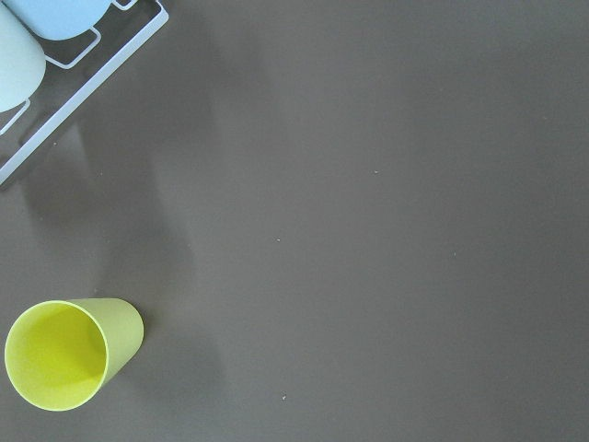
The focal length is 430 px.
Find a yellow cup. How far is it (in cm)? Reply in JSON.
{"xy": [66, 347], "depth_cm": 34.2}
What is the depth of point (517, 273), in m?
0.347
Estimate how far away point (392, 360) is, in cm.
35.2
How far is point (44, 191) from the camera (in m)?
0.378
